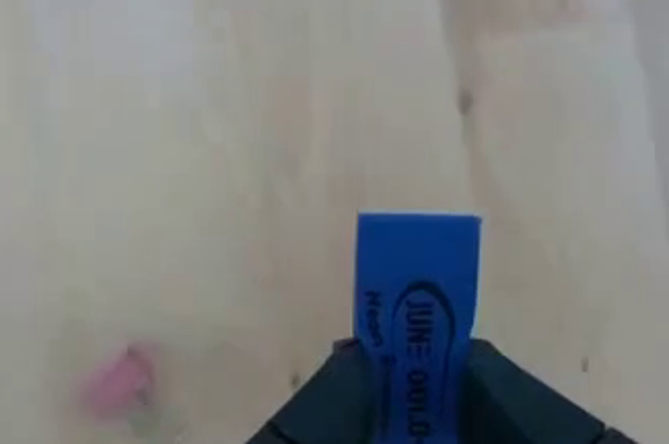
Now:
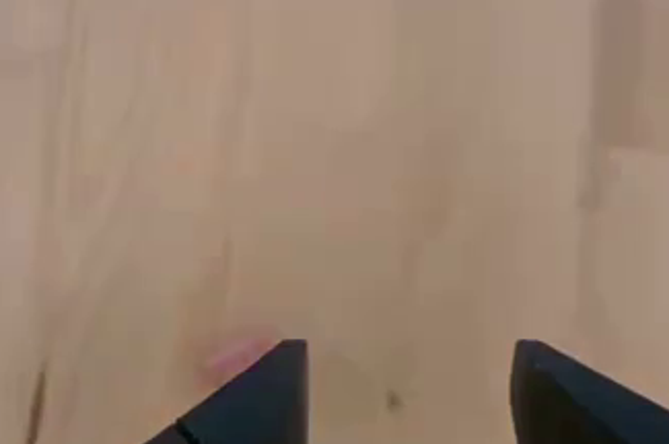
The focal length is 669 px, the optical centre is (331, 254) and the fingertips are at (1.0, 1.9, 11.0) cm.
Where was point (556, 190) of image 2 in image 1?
[427, 100]
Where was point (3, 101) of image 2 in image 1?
out of view
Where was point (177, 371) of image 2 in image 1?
[55, 404]
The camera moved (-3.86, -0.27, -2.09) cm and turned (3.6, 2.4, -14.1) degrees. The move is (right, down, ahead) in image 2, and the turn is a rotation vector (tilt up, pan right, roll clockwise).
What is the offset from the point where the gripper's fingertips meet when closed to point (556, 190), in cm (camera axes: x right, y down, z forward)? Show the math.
Match in image 1: (427, 100)
Lens distortion: small
Corrected for the turn = (427, 100) rotated by (-3.6, -2.4, 14.1) degrees = (427, 168)
Shift in x = 427 - 556 = -129 px
Pixels from centre = 427 - 331 = 96 px
Depth = (focal length × move right - pixels from centre × move ahead) / shift = (669 × (-3.86) - 96 × (-2.09)) / (-129) = (-2582.34 - (-200.64)) / (-129) = -2381.7 / (-129) = 18.5 cm
Right of the camera = (x - centre x) × depth / focal length = (556 - 331) × 18.5 / 669 = 6.2 cm
Down from the camera = (y - centre y) × depth / focal length = (190 - 254) × 18.5 / 669 = -1.8 cm
Offset = (right, down, depth) - fingertips = (6.2, -1.8, 18.5) - (1.0, 1.9, 11.0) = (5.2, -3.7, 7.5) cm
Between the fingers? no
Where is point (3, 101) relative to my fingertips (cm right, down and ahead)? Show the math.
Match in image 1: out of view, so can't triangulate
Depth ≈ 16.1 cm
Right of the camera = (x - centre x) × depth / focal length = (3 - 331) × 16.1 / 669 = -7.9 cm
Down from the camera = (y - centre y) × depth / focal length = (101 - 254) × 16.1 / 669 = -3.7 cm
Offset = (right, down, depth) - fingertips = (-7.9, -3.7, 16.1) - (1.0, 1.9, 11.0) = (-8.9, -5.6, 5.1) cm
Between the fingers? no
